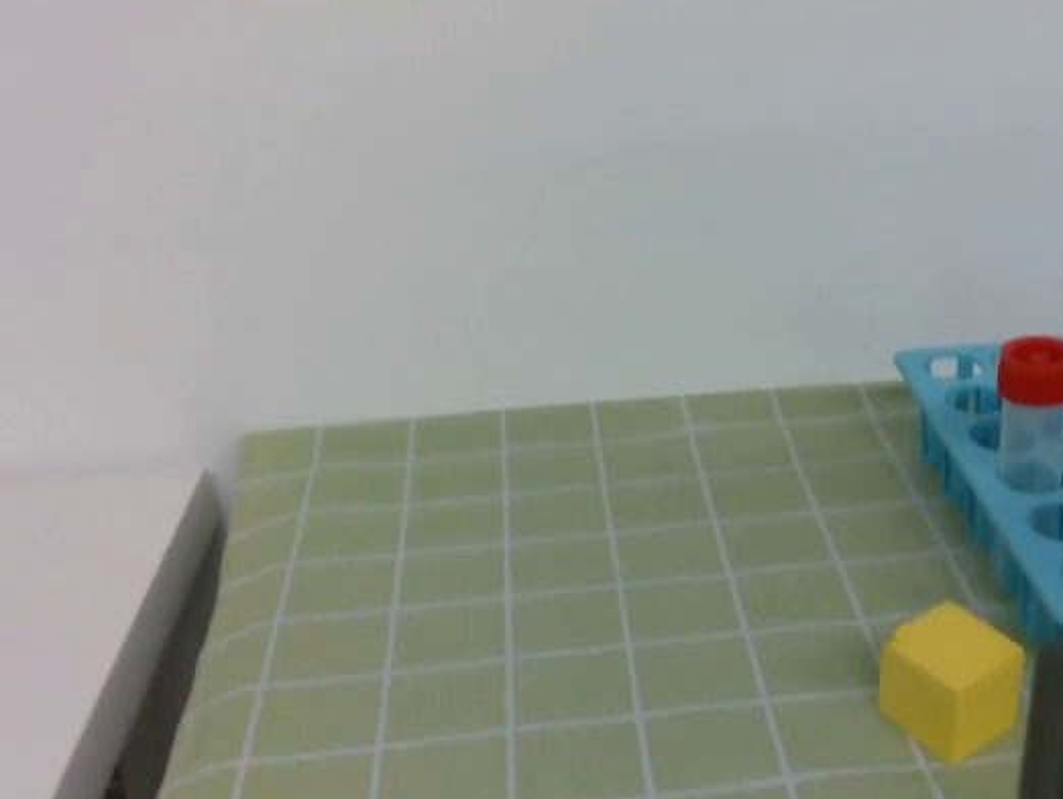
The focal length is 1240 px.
Can you estimate how wide the yellow cube actually is (inches)?
2.2
From the camera, how far is the yellow cube (inches)?
17.1
